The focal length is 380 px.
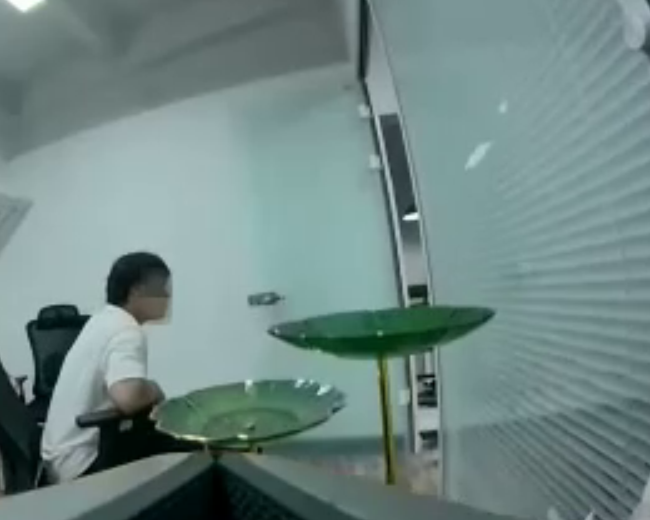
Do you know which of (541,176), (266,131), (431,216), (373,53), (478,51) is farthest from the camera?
(266,131)

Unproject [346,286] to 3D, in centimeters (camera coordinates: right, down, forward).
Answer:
(13.1, 15.8, 233.4)

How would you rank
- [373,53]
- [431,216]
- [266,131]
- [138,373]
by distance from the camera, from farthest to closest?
[266,131] > [373,53] > [431,216] > [138,373]

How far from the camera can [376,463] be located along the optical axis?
2168mm

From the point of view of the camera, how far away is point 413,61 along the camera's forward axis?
1.115 metres

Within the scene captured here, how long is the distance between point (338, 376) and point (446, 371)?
45.21 inches

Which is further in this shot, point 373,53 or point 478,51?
point 373,53

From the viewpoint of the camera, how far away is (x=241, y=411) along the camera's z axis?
42.1 centimetres

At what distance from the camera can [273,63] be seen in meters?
2.517

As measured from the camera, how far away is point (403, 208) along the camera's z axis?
2430 millimetres

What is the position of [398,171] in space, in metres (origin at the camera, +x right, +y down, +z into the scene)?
(0.476, -0.558, 2.445)

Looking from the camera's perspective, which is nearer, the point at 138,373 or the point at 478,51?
the point at 478,51

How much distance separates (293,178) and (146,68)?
1.570 meters

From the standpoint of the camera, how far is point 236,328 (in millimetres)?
2362

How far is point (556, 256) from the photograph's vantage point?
1.842 feet

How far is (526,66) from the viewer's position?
54.0 centimetres

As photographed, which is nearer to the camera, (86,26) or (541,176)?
(541,176)

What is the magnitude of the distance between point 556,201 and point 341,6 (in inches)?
91.12

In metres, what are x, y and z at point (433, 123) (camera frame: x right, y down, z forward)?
(0.313, -0.376, 1.060)

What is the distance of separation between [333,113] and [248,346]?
62.80 inches

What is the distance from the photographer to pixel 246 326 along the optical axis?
2.359m

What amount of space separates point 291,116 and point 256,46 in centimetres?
67.2

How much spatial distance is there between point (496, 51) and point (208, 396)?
0.710 meters
